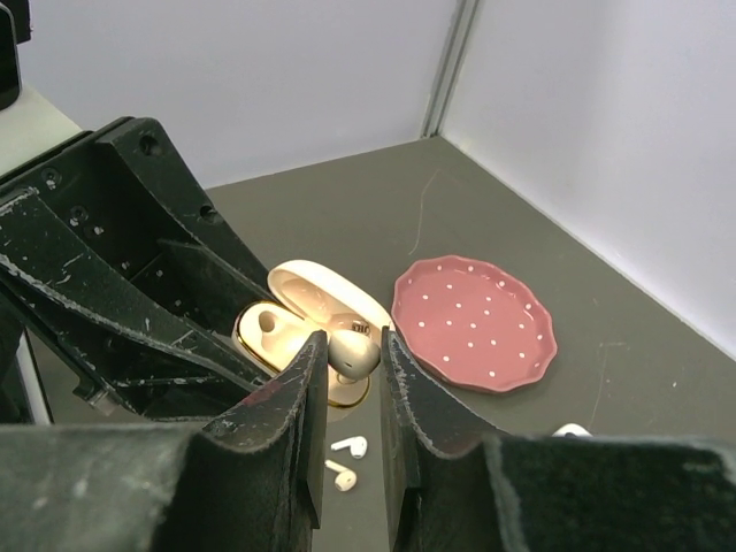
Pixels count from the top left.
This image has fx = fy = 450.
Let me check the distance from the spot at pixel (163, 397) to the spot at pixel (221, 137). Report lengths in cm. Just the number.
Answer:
54.7
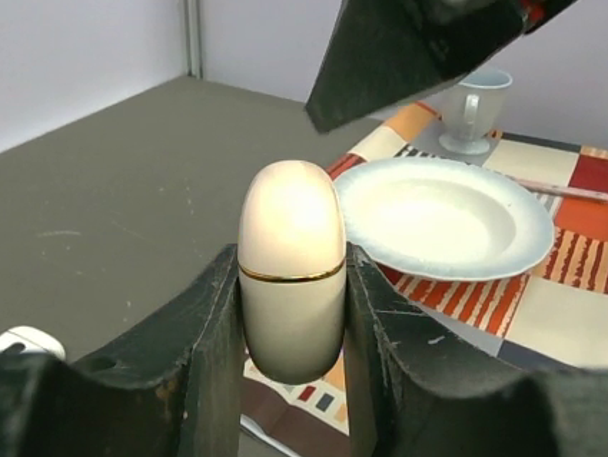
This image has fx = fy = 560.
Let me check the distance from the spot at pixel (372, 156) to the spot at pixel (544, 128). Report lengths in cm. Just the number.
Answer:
26.1
